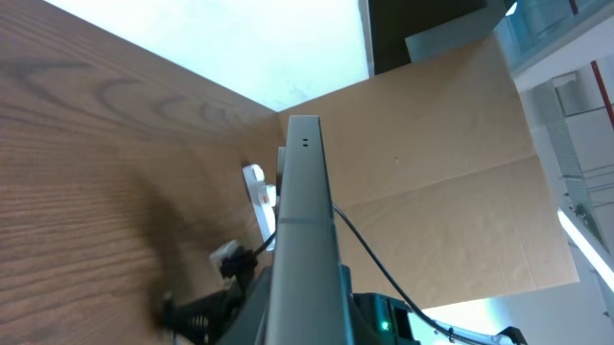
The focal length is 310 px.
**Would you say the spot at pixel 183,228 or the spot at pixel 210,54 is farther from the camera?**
The spot at pixel 210,54

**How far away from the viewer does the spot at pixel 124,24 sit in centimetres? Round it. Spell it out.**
Forty-four centimetres

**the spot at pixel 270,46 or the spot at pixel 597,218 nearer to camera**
The spot at pixel 270,46

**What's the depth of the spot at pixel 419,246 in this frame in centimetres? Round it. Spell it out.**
One hundred five centimetres

